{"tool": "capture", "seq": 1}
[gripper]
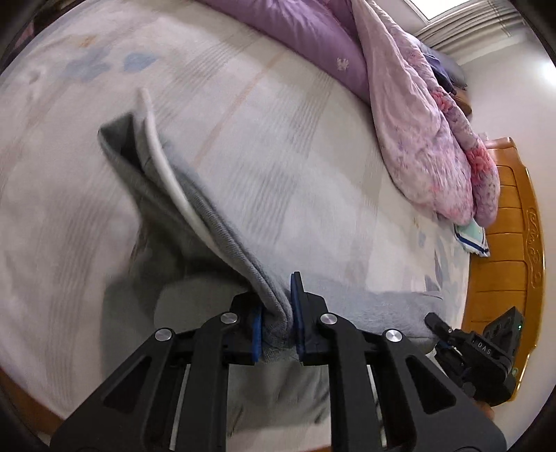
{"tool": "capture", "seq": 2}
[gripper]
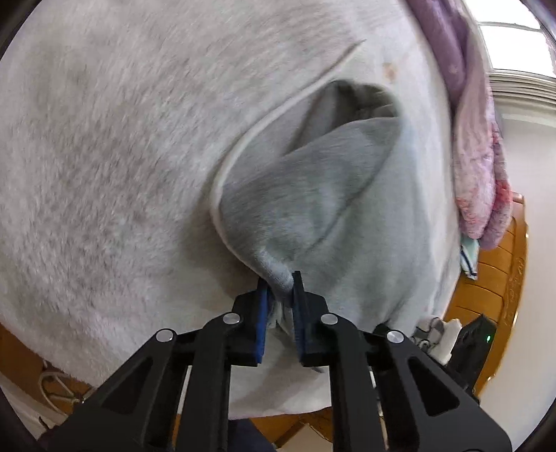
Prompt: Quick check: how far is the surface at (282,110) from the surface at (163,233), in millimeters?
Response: Approximately 124 mm.

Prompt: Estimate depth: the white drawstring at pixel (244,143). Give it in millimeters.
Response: Approximately 139 mm.

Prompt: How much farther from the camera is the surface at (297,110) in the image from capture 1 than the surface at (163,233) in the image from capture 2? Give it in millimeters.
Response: 233 mm.

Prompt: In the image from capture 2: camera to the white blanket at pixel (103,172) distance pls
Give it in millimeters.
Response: Approximately 88 mm.

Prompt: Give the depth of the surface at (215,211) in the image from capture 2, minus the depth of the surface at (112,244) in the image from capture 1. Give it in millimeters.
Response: -57 mm.

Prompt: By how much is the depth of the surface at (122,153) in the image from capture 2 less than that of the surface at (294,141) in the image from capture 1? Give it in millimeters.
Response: 237 mm.

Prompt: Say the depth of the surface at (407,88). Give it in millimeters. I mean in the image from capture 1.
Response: Approximately 387 mm.

